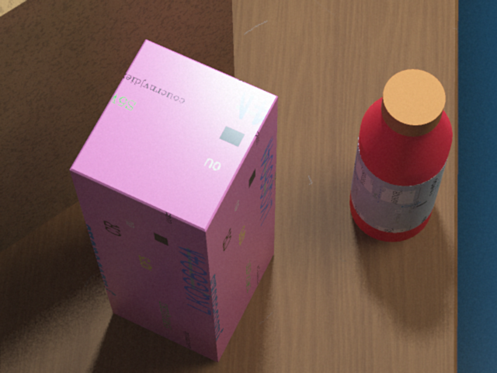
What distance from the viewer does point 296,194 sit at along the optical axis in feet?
2.690

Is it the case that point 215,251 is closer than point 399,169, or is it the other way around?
point 215,251

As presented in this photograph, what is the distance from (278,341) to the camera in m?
0.786

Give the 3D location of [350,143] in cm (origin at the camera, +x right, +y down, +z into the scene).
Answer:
(5.9, -2.5, 83.2)

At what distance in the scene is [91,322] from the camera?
0.791 m

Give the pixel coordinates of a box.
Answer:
(181, 196)

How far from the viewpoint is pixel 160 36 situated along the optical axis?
0.723 metres

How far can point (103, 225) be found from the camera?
0.660 meters

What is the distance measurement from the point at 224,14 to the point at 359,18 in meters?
0.141

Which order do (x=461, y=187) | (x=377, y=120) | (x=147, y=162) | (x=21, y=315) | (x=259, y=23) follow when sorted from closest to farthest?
(x=147, y=162) → (x=377, y=120) → (x=21, y=315) → (x=259, y=23) → (x=461, y=187)

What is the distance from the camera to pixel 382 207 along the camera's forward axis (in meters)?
0.765

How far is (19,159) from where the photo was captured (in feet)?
2.401

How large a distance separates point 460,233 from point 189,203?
100.2 cm

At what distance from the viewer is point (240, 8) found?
34.16 inches

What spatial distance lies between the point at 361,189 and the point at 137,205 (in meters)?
0.189

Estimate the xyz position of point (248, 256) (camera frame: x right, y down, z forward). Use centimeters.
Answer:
(0.0, 3.5, 72.9)

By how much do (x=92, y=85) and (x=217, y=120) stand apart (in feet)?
0.392

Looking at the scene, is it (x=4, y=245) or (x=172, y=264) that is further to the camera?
(x=4, y=245)
